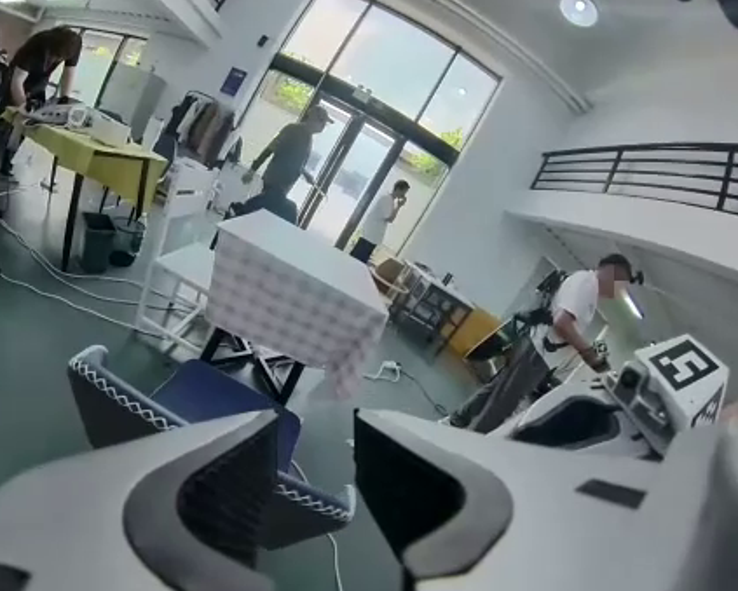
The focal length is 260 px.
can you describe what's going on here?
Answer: it's a bright indoor workspace seen at a tilt, with the gripper's two jaws in the foreground. a few people are standing or working around the room among tables, chairs and loose cables. tall windows and glass doors let in daylight at the back.
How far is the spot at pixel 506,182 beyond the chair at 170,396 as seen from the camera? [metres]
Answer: 3.66 m
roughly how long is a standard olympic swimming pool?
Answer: 50 metres
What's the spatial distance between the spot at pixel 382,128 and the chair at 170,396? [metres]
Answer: 4.64 m
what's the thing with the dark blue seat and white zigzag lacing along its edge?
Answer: that's a chair.
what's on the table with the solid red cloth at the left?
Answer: the cloth on the left table is actually yellow-green, and there's some whitish equipment on it.
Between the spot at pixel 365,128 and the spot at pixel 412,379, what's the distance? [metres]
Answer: 3.88 m
